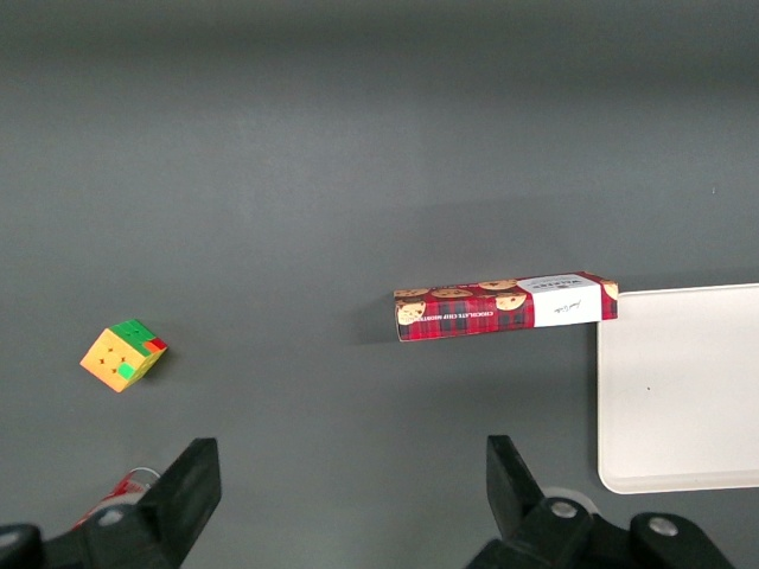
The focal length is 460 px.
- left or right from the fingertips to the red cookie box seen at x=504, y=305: right
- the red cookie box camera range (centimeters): 48.3
